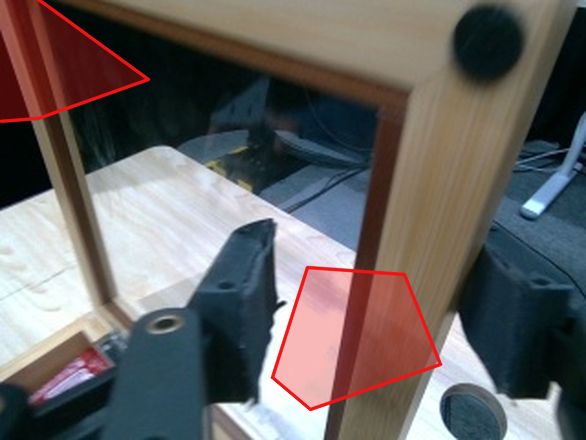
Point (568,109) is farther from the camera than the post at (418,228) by 152.4 cm.
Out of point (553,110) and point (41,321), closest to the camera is point (41,321).
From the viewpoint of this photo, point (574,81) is 152.5 cm away.
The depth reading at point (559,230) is 134.6 cm.
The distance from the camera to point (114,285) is 27.3 cm.
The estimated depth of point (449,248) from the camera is 7.2 cm.
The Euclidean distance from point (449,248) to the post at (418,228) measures 0.7 cm.
